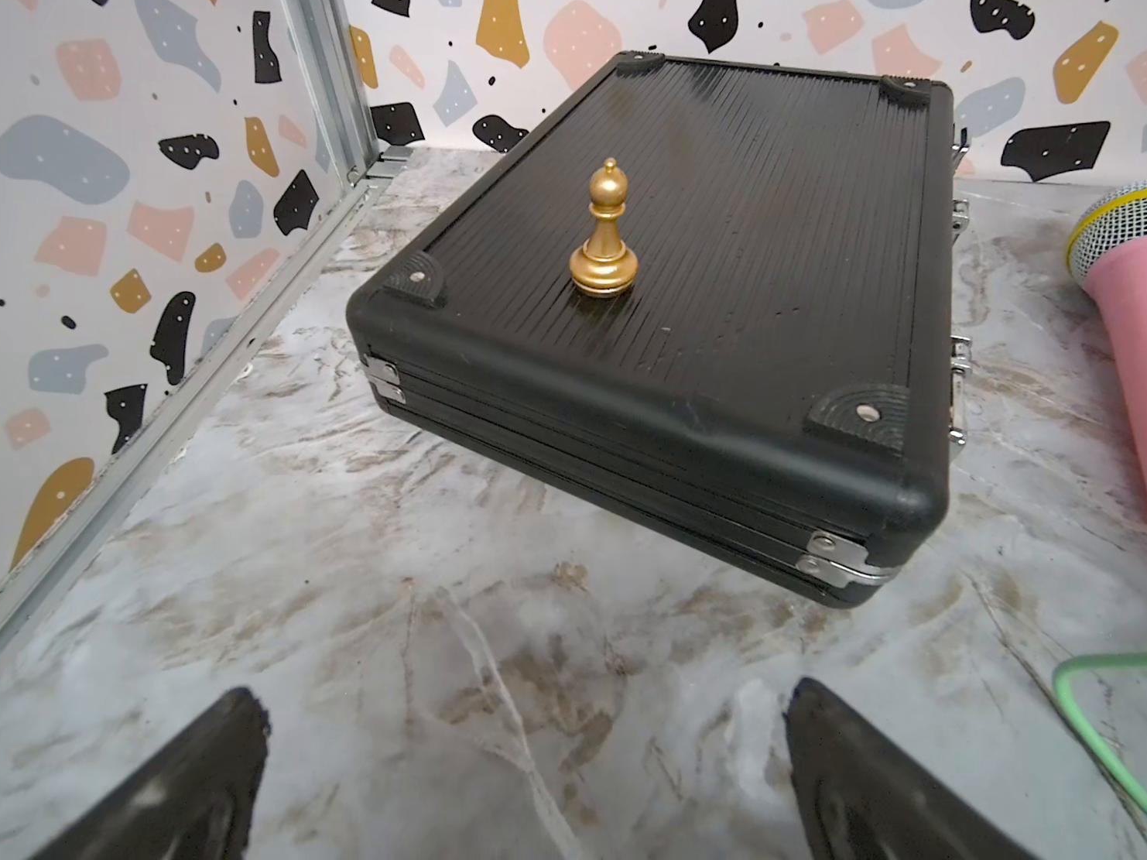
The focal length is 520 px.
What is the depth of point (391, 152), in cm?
46.3
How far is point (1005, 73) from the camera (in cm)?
32.1
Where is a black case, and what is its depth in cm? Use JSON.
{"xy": [675, 400], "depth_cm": 15.8}
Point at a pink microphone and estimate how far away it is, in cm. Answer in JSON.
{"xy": [1145, 235], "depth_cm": 23.0}
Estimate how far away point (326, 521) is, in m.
0.212
